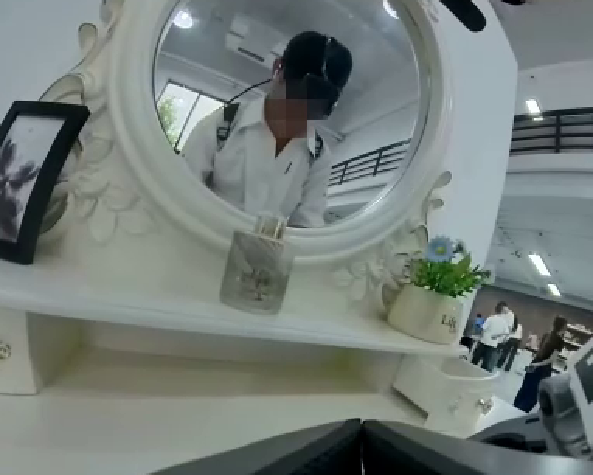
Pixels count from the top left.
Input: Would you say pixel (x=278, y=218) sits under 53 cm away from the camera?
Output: yes
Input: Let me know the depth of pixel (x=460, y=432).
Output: about 17.9 cm
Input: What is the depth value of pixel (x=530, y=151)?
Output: about 199.8 cm
